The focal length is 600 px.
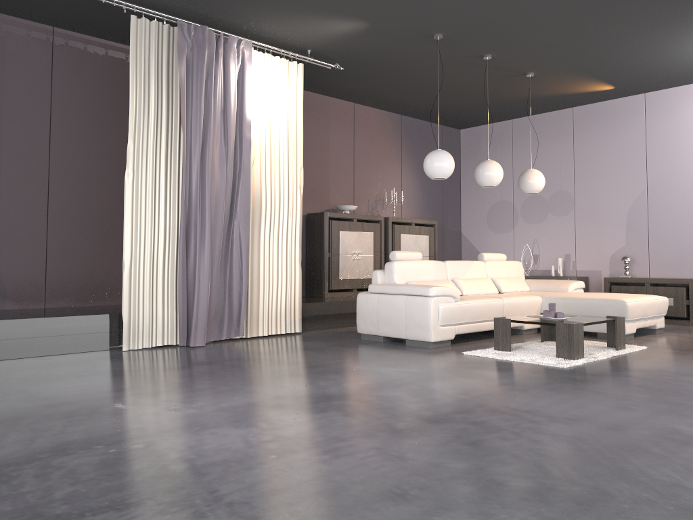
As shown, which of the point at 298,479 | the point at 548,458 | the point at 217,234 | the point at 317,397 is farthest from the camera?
the point at 217,234

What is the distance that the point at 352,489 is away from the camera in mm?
1936

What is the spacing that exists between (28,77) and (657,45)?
6256 millimetres

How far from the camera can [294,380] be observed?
147 inches

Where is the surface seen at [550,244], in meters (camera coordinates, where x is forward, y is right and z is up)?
(8.88, 3.02, -0.21)

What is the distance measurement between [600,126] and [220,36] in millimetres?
5533

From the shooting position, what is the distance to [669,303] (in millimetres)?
7254

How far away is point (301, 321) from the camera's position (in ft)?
20.5

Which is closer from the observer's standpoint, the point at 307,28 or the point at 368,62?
the point at 307,28

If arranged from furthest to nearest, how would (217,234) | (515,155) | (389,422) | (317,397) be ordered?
(515,155) → (217,234) → (317,397) → (389,422)

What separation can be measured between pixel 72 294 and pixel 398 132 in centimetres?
522

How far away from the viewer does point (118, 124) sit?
6178 millimetres

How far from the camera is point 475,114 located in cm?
915

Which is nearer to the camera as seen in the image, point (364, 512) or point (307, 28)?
point (364, 512)

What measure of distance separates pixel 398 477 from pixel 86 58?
5454mm

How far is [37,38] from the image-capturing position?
224 inches

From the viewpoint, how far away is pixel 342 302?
22.4ft

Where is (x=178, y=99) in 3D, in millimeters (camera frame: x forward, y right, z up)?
(5362, -1504, 1173)

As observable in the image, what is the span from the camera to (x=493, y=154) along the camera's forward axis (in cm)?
967

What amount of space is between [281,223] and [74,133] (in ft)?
7.21

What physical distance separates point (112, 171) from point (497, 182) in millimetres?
4010

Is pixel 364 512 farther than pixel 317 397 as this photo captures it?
No

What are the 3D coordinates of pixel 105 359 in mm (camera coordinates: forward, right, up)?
(4511, -1810, -974)
